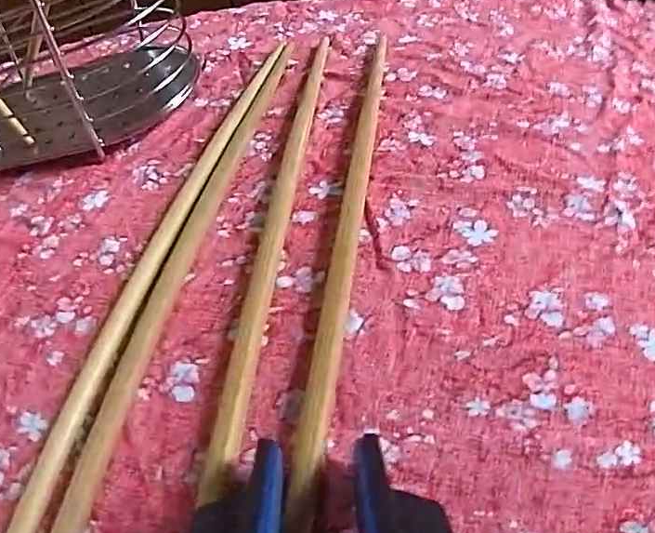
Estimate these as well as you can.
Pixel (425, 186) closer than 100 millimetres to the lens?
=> nope
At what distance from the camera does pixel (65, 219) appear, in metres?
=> The depth is 0.203 metres.
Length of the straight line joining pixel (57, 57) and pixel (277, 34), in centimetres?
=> Estimated: 13.0 centimetres.
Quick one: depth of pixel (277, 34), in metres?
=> It's roughly 0.288 metres from the lens.
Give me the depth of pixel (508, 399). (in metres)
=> I'd estimate 0.133 metres.
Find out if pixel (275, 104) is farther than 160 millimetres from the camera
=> yep
